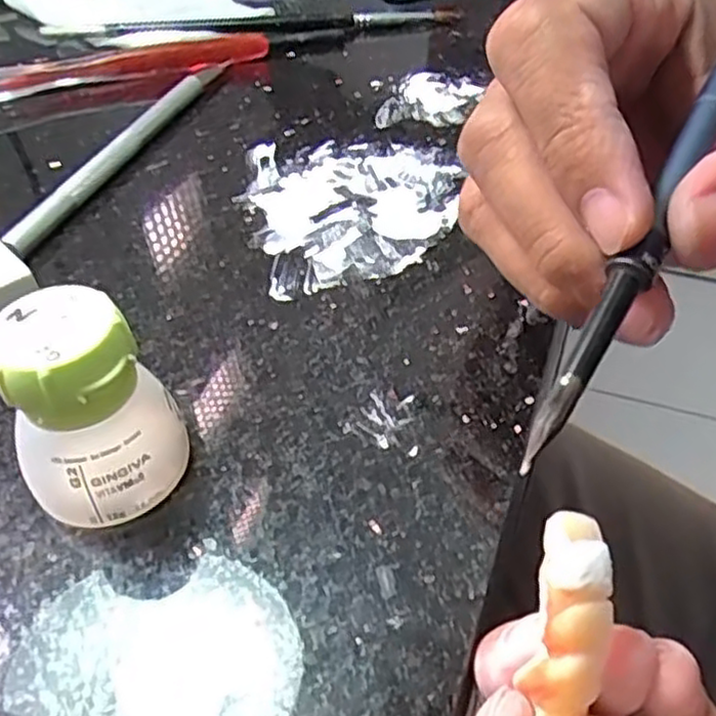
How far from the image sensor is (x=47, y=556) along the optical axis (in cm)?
15.2

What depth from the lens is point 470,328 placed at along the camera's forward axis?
19.4 cm

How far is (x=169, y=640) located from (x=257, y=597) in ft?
0.06

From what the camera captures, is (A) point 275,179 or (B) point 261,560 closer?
(B) point 261,560

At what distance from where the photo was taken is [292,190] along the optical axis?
0.798ft

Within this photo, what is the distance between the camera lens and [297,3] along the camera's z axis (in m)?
0.37

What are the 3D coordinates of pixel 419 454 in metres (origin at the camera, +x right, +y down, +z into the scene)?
(0.014, 0.022, 0.166)

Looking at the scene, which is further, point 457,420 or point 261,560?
point 457,420

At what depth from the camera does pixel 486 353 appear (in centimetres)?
18.7

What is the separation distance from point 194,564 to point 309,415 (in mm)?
43

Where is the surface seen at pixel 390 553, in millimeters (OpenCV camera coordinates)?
(7, 40, 149)

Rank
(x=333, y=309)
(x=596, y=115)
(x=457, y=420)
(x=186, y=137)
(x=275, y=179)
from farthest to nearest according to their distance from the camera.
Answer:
(x=186, y=137) > (x=275, y=179) > (x=333, y=309) > (x=457, y=420) > (x=596, y=115)

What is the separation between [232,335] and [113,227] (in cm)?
6.8

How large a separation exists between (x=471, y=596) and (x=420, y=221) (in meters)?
0.12

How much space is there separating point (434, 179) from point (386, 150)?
26 millimetres

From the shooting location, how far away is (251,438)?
17.2 centimetres

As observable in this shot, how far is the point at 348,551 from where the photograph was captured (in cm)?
15.0

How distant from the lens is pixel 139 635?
14.0cm

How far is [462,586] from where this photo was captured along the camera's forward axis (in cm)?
14.3

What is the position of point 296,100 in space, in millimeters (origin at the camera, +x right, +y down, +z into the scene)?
(-25, -103, 289)

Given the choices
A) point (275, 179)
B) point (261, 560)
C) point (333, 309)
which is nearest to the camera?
point (261, 560)

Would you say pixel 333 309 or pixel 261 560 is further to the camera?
pixel 333 309

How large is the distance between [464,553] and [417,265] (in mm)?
94
